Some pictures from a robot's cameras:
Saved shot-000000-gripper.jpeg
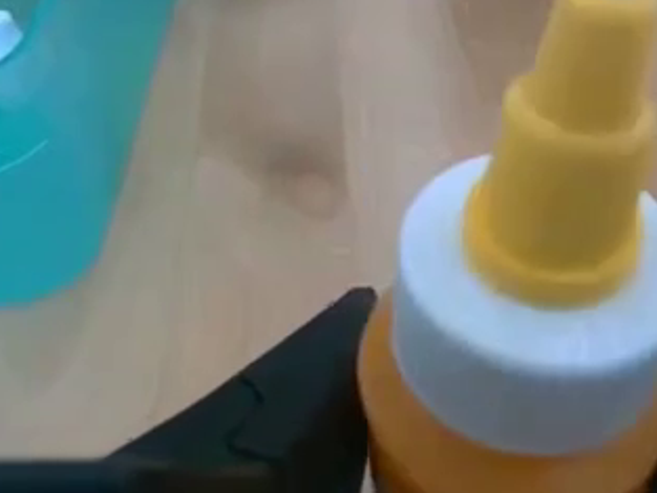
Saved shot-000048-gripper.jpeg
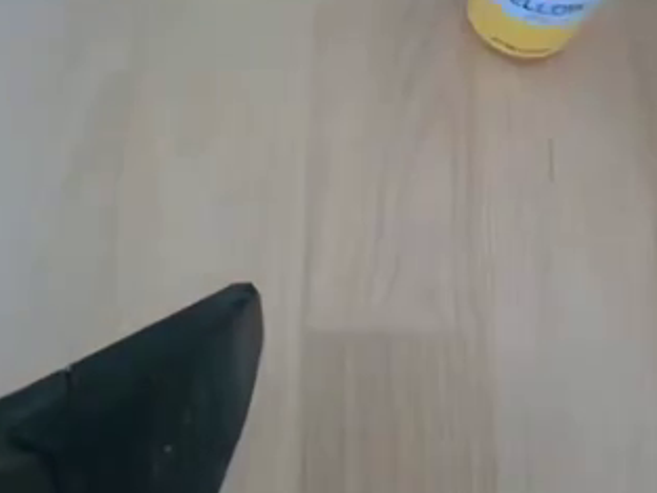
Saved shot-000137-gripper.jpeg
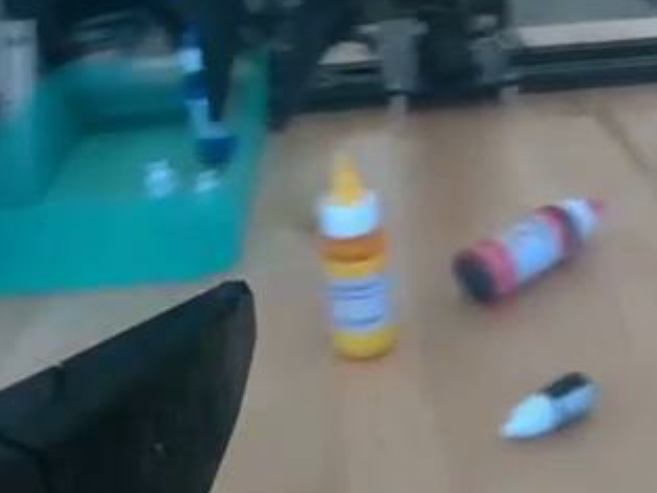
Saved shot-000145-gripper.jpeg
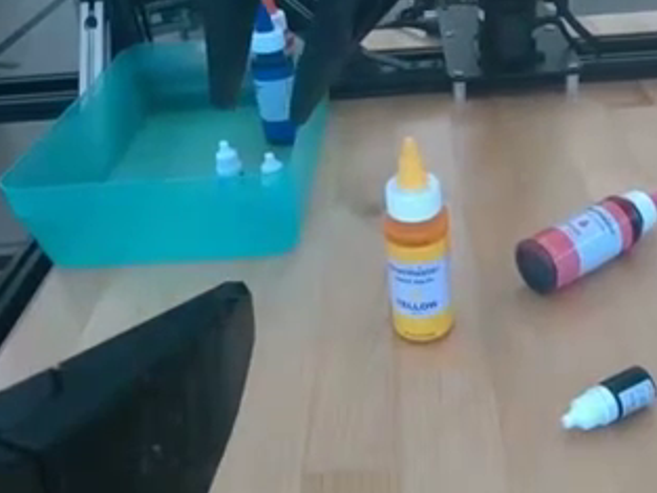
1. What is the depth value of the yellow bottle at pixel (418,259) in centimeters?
~34.6 centimeters
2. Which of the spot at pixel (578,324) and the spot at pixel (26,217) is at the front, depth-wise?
The spot at pixel (578,324)
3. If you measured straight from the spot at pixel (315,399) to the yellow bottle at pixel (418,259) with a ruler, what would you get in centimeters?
~9.0 centimeters
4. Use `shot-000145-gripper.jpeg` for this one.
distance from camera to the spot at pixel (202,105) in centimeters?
~66.1 centimeters
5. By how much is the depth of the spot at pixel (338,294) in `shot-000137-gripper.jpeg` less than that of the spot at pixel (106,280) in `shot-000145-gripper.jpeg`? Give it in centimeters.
10.9 centimeters
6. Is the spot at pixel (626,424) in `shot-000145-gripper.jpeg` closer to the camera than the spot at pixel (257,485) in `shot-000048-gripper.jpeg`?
No
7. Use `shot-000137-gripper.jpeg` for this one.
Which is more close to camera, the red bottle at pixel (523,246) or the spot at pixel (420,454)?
The spot at pixel (420,454)
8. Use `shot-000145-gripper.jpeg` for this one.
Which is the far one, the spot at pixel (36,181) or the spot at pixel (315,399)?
The spot at pixel (36,181)
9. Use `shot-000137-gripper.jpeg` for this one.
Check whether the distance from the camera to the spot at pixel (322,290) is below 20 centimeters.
No
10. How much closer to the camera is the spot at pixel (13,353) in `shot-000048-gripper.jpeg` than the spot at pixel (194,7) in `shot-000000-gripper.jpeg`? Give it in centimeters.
9.6 centimeters
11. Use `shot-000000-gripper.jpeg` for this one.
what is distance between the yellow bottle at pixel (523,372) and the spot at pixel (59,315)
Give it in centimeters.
~14.4 centimeters
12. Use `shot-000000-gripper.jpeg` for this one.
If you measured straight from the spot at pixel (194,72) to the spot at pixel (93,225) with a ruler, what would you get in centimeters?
~8.0 centimeters
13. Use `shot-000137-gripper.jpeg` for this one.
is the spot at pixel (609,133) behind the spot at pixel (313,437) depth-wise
Yes
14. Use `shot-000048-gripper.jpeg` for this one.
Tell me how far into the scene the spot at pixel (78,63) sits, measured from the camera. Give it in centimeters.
~18.9 centimeters
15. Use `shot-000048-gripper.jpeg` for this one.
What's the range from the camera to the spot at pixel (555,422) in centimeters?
~16.7 centimeters
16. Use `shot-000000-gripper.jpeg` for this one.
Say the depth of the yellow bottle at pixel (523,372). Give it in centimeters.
~5.3 centimeters
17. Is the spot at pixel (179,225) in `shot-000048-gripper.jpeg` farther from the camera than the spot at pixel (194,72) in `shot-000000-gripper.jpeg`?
No
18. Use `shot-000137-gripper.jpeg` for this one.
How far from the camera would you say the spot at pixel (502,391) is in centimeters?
~35.2 centimeters
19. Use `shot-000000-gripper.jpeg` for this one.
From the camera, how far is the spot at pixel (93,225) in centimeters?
~18.1 centimeters
